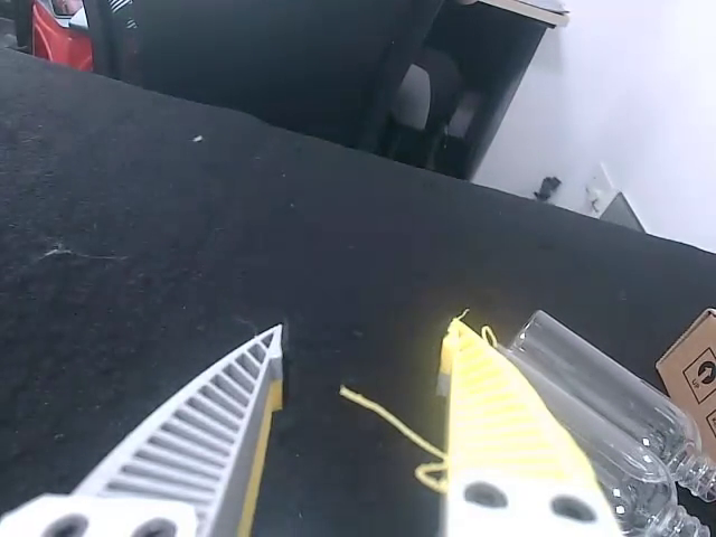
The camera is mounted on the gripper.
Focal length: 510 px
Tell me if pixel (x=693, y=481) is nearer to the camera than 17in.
yes
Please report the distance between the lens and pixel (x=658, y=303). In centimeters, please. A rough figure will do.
38
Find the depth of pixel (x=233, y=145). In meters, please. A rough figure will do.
0.40
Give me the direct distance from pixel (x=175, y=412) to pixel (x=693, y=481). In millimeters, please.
257
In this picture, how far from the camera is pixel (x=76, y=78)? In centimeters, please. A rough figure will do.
42
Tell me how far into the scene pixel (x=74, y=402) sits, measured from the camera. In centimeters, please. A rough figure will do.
22
